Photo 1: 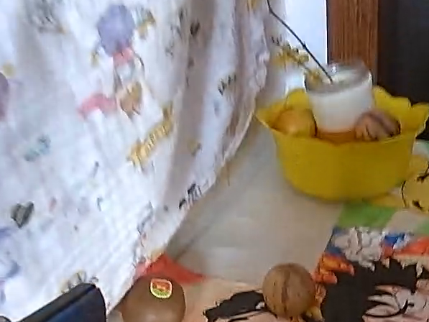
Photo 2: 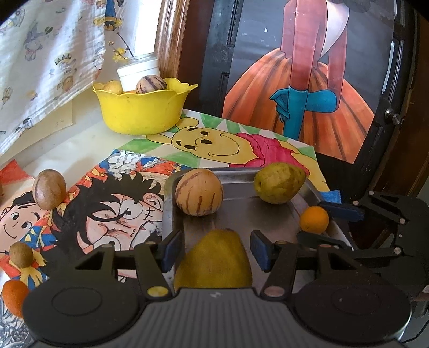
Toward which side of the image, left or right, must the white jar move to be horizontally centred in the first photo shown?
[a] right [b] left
b
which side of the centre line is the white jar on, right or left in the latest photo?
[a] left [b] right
a
